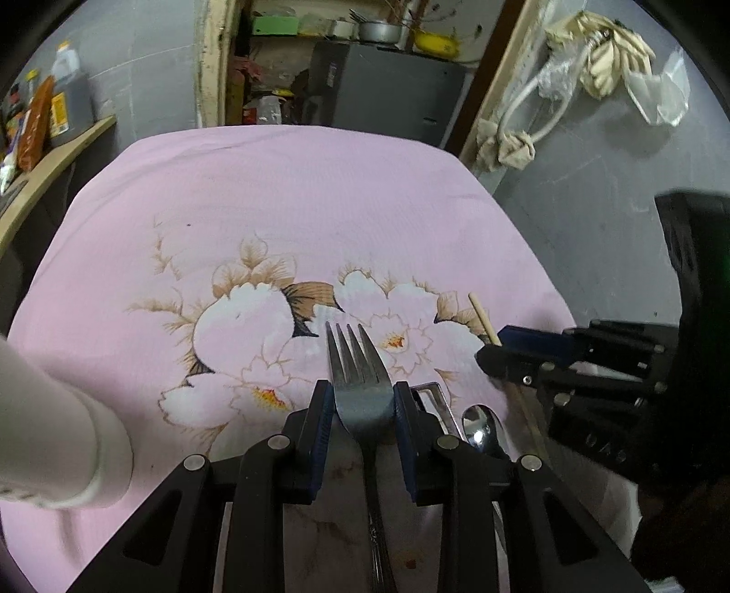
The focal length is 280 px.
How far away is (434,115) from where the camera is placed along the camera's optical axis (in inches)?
34.08

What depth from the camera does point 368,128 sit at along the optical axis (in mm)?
863

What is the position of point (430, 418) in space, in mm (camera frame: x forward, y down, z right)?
(90, 34, 24)

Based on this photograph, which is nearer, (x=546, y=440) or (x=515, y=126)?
(x=546, y=440)

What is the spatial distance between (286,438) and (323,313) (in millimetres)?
76

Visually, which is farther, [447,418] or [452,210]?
[452,210]

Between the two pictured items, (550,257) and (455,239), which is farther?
(550,257)

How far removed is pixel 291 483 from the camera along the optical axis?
6.4 cm

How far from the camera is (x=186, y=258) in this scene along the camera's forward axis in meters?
0.141

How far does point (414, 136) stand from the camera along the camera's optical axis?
0.941 m

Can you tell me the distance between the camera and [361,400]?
0.112 m

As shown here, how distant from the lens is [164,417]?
0.321 ft

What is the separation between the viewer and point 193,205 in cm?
16.3

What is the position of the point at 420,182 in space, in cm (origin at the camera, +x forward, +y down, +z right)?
(25.5, -13.7, 6.0)

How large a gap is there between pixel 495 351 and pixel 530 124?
75.8 centimetres

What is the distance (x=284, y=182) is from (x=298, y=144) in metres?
0.082

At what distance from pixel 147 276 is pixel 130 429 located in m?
0.088

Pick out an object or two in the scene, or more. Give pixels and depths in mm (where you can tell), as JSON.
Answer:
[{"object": "metal fork", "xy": [358, 365], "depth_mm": 127}, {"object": "white cylindrical holder", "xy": [59, 437]}, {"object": "spoon", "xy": [479, 424], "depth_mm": 125}, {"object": "pink floral tablecloth", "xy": [283, 191], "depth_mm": 193}, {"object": "chopstick", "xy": [483, 319], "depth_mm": 172}]
